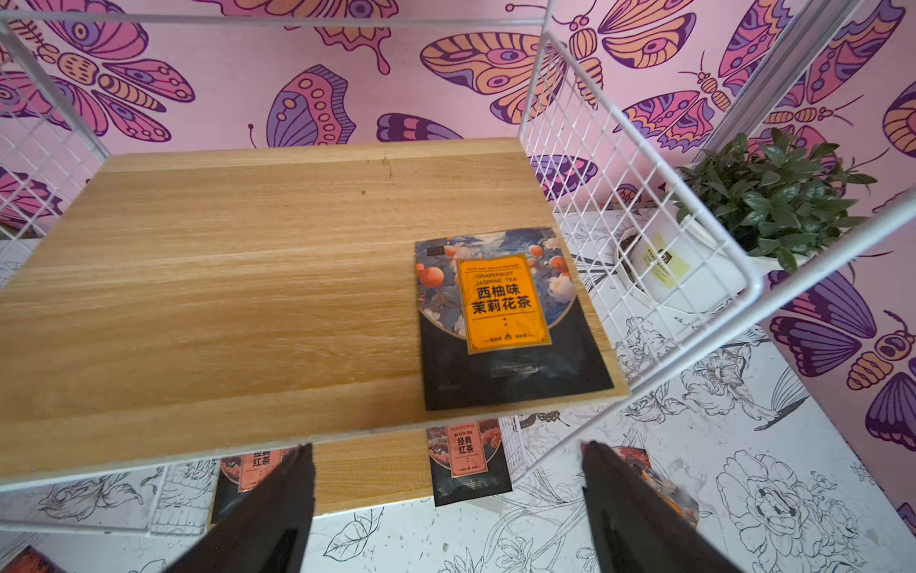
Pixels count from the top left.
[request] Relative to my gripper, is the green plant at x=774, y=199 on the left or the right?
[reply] For the green plant at x=774, y=199, it's right.
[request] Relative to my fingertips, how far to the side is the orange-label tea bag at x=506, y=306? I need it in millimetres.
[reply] 26 millimetres right, approximately.
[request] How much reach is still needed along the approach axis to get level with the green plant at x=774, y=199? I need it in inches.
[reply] 10.4 inches forward.
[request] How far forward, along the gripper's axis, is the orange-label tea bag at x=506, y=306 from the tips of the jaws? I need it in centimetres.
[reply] That'd be 7.3 centimetres.
